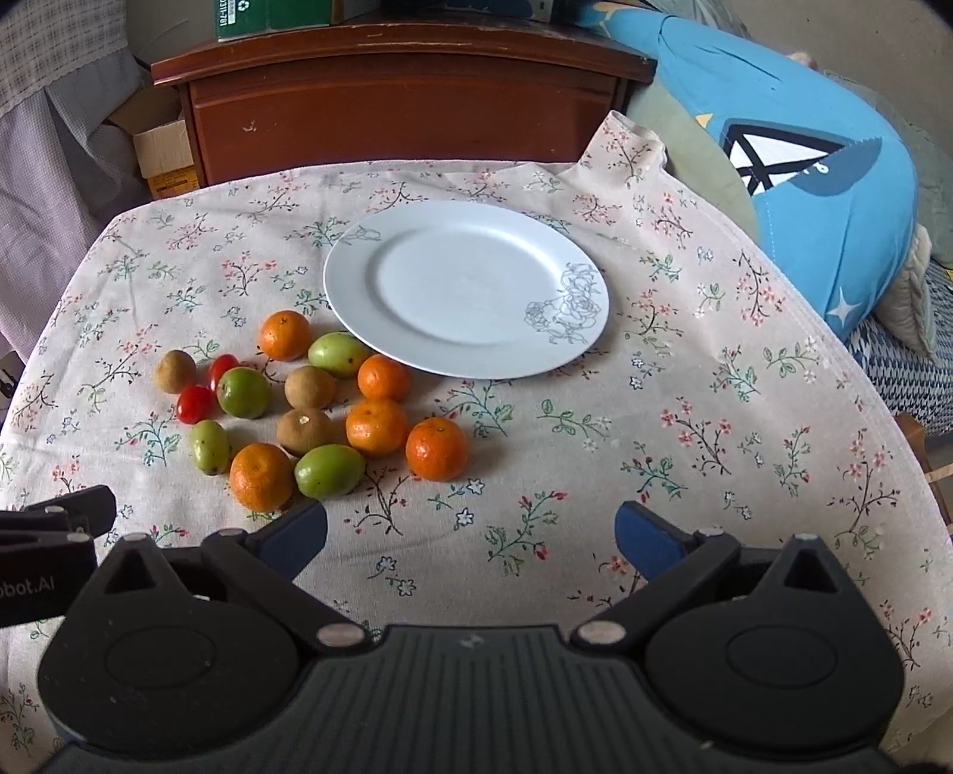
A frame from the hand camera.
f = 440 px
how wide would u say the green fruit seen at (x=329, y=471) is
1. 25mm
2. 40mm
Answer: 1
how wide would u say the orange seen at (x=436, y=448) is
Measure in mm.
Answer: 32mm
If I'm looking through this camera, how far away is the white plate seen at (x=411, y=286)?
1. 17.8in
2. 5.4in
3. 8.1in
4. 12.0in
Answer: 4
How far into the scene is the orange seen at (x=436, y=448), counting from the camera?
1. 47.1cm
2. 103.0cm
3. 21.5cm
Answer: 3
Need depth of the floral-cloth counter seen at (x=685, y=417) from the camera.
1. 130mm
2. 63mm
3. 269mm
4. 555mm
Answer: 3
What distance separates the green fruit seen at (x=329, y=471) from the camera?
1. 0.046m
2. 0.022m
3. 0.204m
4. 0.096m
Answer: 3
